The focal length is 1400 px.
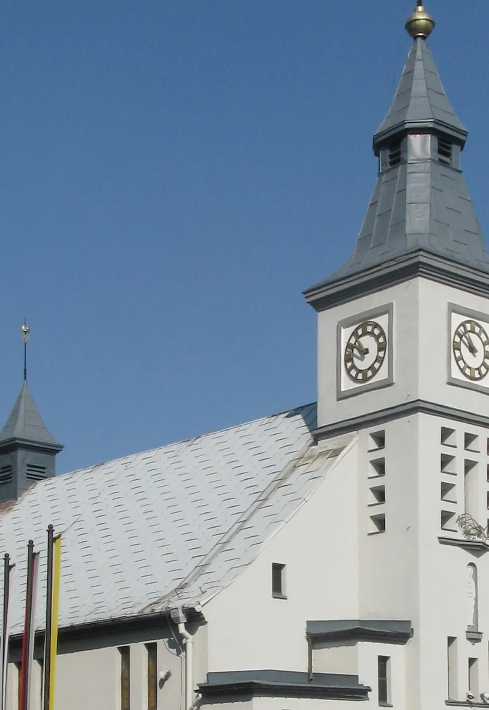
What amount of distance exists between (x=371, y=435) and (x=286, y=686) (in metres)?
7.21

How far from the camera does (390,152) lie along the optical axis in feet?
116

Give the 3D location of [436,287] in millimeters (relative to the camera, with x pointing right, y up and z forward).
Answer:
(4321, 1508, 31847)

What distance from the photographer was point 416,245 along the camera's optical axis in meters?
31.8

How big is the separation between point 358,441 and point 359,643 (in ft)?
16.7

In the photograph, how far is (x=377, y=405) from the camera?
31679 mm

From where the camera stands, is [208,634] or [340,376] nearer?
[208,634]

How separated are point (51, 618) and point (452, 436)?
1071 centimetres

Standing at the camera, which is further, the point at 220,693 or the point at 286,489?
the point at 286,489

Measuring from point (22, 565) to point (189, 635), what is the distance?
12.0 m

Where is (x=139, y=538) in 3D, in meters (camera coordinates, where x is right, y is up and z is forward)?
(-2.60, -4.55, 34.55)

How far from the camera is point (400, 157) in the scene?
34956 mm

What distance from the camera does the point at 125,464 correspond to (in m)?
40.5

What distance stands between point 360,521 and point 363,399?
2.84 metres

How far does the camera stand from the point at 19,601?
36.4m

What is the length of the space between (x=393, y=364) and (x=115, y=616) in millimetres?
8319

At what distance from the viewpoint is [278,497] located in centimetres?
3196

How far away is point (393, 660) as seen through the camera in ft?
96.1

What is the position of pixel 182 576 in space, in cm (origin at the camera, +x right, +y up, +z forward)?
(-136, -482, 3025)

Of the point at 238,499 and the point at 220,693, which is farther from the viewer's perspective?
the point at 238,499

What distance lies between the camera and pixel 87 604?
3190cm
